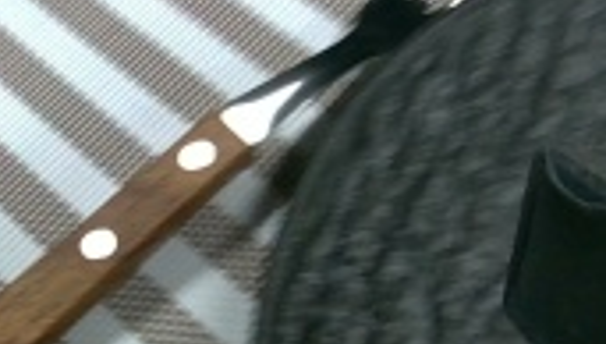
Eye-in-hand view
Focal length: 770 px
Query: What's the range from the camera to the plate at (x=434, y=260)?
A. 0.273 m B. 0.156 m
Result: B
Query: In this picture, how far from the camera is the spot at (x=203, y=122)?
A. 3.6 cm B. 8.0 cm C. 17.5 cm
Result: C
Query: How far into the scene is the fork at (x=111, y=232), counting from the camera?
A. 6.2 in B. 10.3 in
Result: A
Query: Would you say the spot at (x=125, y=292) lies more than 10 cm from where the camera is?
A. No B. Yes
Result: B
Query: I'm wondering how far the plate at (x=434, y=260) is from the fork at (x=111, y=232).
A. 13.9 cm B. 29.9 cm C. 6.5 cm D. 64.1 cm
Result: C
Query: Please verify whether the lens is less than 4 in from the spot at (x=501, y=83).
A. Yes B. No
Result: B
